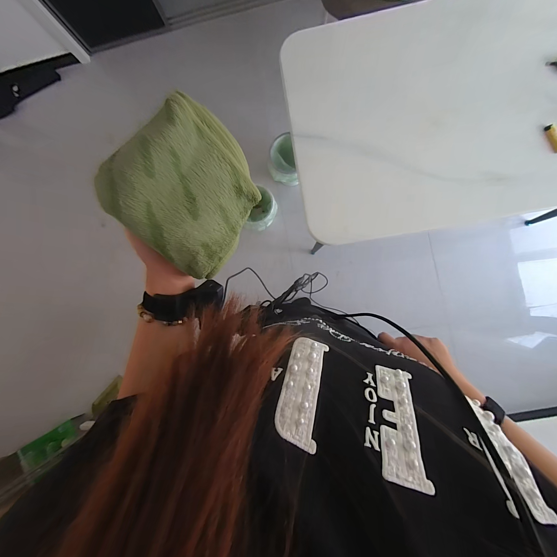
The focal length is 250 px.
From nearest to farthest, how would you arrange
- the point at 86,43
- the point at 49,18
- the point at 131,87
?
the point at 49,18
the point at 86,43
the point at 131,87

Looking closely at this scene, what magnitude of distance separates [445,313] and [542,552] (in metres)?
1.534

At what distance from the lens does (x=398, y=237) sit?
4.794ft

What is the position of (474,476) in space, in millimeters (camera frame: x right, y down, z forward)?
(133, 134, 169)

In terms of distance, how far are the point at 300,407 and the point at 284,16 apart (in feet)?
7.457

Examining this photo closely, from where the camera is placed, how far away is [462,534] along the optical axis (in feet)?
0.464

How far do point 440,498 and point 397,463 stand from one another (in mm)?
28

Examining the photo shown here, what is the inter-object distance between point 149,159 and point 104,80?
220.0cm

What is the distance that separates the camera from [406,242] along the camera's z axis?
1.476 m

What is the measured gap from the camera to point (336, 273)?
1534 millimetres

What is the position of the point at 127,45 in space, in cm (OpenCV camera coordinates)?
(-98.2, -152.1, 162.1)

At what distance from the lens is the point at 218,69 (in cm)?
179.9

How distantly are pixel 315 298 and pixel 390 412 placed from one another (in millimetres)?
1360

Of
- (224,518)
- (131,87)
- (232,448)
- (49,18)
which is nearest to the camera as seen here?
(224,518)

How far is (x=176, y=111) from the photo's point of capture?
280 mm

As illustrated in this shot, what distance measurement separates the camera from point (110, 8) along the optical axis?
4.817 ft

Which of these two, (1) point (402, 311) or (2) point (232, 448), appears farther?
(1) point (402, 311)

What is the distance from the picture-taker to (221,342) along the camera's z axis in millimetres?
218

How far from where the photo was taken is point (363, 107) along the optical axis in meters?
0.893

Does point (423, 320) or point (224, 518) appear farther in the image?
point (423, 320)

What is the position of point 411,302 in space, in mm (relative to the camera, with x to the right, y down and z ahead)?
(784, 142, 1471)

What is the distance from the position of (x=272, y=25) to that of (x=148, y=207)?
208.9 cm

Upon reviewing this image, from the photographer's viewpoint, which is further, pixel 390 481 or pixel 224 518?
pixel 390 481
